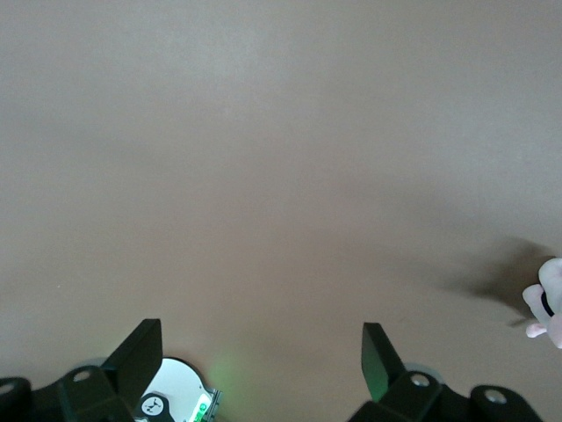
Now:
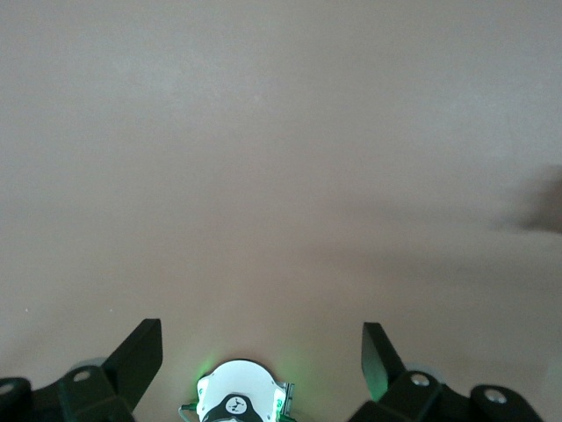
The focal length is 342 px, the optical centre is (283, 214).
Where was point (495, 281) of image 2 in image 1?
[436, 339]
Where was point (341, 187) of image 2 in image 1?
[297, 216]
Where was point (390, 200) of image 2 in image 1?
[344, 239]
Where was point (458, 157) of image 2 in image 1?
[421, 211]
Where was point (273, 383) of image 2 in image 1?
[201, 387]
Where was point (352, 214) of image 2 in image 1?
[304, 245]
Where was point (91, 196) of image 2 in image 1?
[54, 175]
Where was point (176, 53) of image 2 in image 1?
[152, 50]
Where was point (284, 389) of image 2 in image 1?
[211, 394]
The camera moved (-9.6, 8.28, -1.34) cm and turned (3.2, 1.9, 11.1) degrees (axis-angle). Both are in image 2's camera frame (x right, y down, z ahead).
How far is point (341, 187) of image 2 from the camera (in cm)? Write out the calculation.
Match in image 1: (297, 216)
Lens distortion: small
Corrected for the turn = (297, 216) rotated by (-3.2, -1.9, -11.1) degrees = (288, 233)
Shift in x = 288 - 341 = -53 px
Pixels from centre = 288 - 283 = 5 px
Depth = (focal length * move right - pixels from centre * move ahead) / shift = (342 * (-9.6) - 5 * (-1.34)) / (-53) = (-3283.2 - (-6.7)) / (-53) = -3276.5 / (-53) = 61.8 cm
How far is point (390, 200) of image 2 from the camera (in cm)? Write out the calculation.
Match in image 1: (344, 239)
Lens distortion: small
Corrected for the turn = (344, 239) rotated by (-3.2, -1.9, -11.1) degrees = (338, 247)
Shift in x = 338 - 390 = -52 px
Pixels from centre = 338 - 283 = 55 px
Depth = (focal length * move right - pixels from centre * move ahead) / shift = (342 * (-9.6) - 55 * (-1.34)) / (-52) = (-3283.2 - (-73.7)) / (-52) = -3209.5 / (-52) = 61.7 cm
